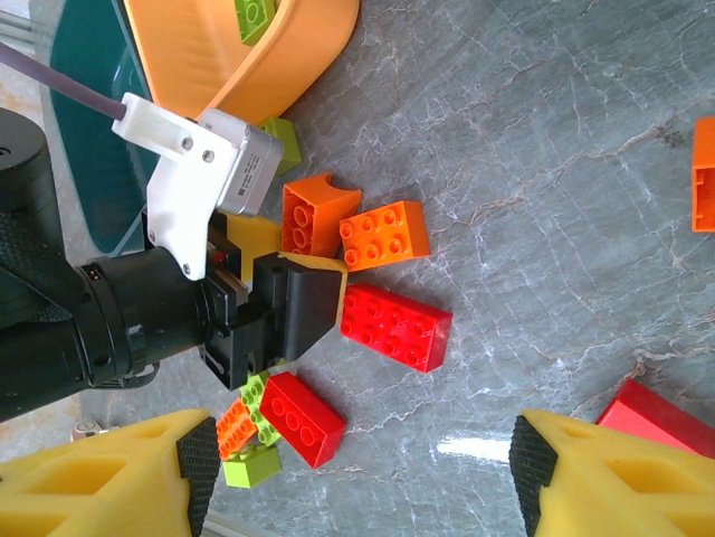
Input: Scanning the image column by column from left to right, which do you reach first, the red plastic brick at (x=408, y=330) or the red lego at (x=639, y=413)?
Output: the red plastic brick
Input: Cropping slivers off the image's upper edge, which object is lost sooner, the red plastic brick at (x=408, y=330) or the orange lego at (x=385, y=235)?
Output: the orange lego
Input: Suppose the orange lego at (x=385, y=235) and the red lego at (x=639, y=413) trade spots. Would the orange lego at (x=385, y=235) then be the one farther left in the image?
Output: no
Input: Would the orange lego at (x=385, y=235) have a smaller row number than the red plastic brick at (x=408, y=330) in an image array where row 0 is the top?
Output: yes
Input: If the two objects were slid sideways until they lined up along the camera's line of sight, which would block the other from view, the orange lego at (x=385, y=235) or the red lego at (x=639, y=413)?
Output: the red lego
